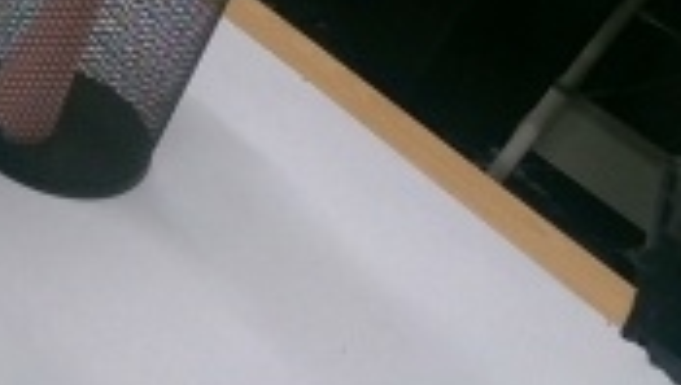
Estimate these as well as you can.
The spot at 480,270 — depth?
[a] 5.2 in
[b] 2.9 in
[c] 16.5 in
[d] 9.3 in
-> [c] 16.5 in
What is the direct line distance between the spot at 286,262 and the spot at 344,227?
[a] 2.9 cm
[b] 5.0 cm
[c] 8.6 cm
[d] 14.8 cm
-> [b] 5.0 cm
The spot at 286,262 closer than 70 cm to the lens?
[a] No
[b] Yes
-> [b] Yes
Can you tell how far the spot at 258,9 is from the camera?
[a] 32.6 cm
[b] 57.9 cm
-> [b] 57.9 cm
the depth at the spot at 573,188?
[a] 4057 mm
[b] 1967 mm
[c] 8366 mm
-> [b] 1967 mm
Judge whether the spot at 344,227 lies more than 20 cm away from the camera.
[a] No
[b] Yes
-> [b] Yes
